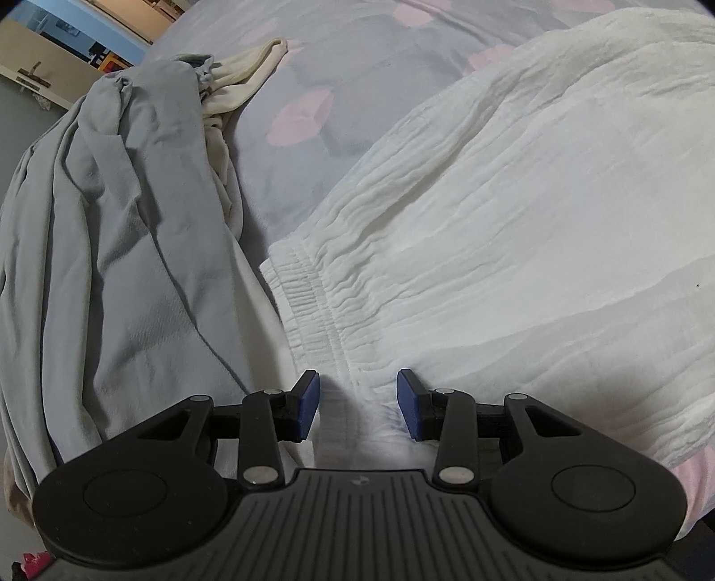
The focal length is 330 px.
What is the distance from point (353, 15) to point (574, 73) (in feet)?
0.884

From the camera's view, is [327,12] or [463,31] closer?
[463,31]

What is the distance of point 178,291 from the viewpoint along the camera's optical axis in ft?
0.555

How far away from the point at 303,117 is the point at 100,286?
211mm

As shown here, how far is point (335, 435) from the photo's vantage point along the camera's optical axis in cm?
16.3

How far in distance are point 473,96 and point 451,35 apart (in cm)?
12.0

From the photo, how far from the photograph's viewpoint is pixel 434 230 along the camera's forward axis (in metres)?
0.171

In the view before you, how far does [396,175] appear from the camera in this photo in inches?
6.85

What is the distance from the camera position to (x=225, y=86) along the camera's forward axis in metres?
0.298

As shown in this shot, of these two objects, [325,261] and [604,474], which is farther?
[325,261]

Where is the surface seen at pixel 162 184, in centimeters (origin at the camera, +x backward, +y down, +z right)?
(-18.8, -7.4, -13.5)

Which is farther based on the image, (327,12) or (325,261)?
(327,12)

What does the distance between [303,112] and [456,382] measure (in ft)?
0.825

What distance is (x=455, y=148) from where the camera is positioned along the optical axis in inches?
6.73

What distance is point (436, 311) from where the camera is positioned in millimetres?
163

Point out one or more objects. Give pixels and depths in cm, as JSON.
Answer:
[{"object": "grey garment", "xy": [125, 233], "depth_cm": 16.5}, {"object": "crinkled white garment", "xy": [514, 215], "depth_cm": 15.4}]

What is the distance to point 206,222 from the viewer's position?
192 mm

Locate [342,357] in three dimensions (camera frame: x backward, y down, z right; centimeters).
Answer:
(-17.3, 3.4, -1.0)
